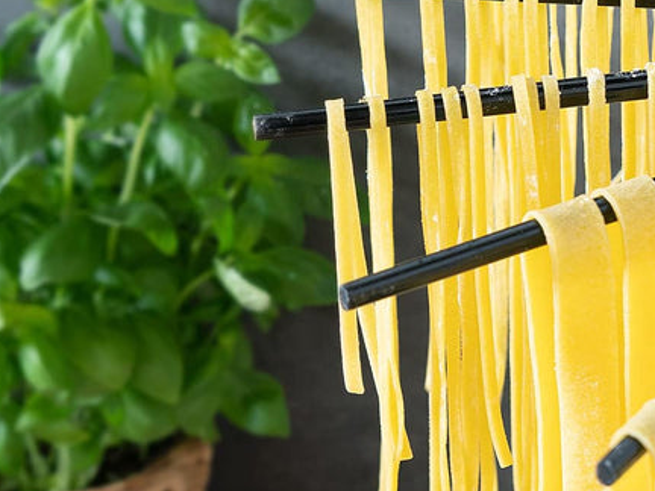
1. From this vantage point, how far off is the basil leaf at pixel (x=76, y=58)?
From the viewpoint of this photo, the basil leaf at pixel (x=76, y=58) is 964 millimeters away.
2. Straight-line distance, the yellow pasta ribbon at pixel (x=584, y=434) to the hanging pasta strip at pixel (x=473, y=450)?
The direct distance between the yellow pasta ribbon at pixel (x=584, y=434) and the hanging pasta strip at pixel (x=473, y=450) works out to 100 millimeters.
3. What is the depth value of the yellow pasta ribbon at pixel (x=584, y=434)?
The yellow pasta ribbon at pixel (x=584, y=434) has a depth from the camera of 652 millimeters.
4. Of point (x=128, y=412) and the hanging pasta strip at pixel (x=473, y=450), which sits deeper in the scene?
In terms of distance to the camera, between point (x=128, y=412) and the hanging pasta strip at pixel (x=473, y=450) the larger belongs to point (x=128, y=412).
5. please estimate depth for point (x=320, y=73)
Point (x=320, y=73) has a depth from the camera of 1054 millimeters.
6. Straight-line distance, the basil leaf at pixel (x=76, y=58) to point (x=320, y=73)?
The vector from the basil leaf at pixel (x=76, y=58) to point (x=320, y=73) has a length of 133 millimeters.
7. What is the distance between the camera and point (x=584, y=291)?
Point (x=584, y=291) appears at a camera distance of 645 millimeters.
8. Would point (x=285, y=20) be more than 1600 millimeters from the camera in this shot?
No
